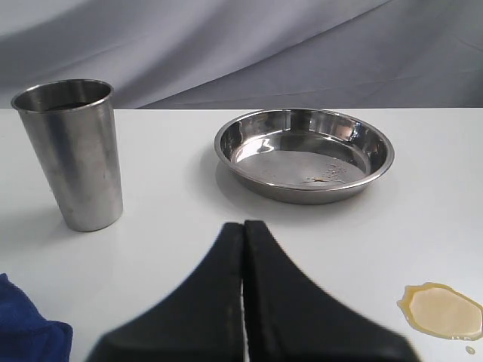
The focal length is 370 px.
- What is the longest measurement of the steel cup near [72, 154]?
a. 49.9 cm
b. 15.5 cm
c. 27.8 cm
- b.
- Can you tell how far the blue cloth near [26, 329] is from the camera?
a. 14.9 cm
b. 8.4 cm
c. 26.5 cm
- c.
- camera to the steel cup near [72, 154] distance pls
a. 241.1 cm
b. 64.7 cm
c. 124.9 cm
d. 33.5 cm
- d.
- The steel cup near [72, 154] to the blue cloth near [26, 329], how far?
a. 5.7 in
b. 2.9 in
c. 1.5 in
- a.
